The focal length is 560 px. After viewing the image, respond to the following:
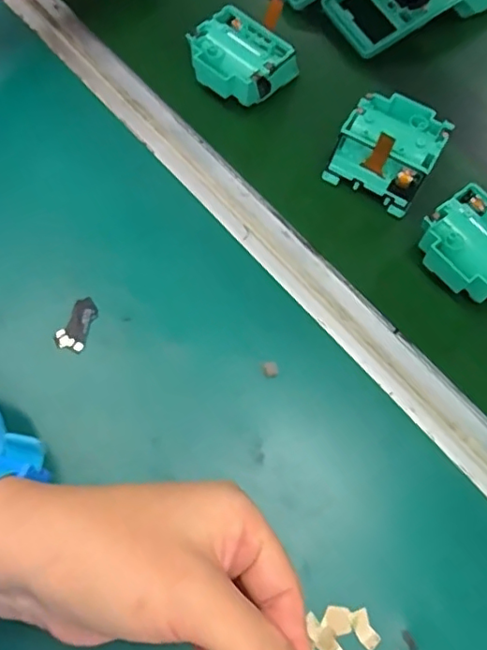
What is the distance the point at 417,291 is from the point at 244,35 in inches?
10.26

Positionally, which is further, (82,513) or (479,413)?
(479,413)

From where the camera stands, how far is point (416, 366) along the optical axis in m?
0.396

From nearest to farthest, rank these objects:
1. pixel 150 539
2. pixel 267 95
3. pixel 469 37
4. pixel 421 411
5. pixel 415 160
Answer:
pixel 150 539, pixel 421 411, pixel 415 160, pixel 267 95, pixel 469 37

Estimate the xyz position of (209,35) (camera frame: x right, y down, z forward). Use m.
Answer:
(-0.029, -0.243, 0.459)

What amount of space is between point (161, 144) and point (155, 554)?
0.337 meters

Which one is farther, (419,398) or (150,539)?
(419,398)

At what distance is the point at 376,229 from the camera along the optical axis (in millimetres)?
448

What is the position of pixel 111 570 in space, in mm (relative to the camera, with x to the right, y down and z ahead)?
(-45, 84, 197)

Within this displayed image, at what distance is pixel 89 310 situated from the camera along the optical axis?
15.38 inches

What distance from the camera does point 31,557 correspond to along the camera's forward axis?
0.200 meters

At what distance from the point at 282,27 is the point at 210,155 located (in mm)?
159

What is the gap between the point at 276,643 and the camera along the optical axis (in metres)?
0.203

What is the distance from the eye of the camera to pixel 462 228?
404 mm

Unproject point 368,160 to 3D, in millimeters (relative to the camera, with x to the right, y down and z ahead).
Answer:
(98, -129, 436)

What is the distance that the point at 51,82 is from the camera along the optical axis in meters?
0.490

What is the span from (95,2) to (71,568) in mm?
533

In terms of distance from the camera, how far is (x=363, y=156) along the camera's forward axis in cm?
44.2

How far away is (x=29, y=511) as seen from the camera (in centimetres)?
21.2

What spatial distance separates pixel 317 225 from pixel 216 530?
29.8cm

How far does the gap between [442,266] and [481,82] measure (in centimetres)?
24.0

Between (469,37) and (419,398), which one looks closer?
(419,398)

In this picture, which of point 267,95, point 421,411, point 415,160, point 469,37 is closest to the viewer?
point 421,411
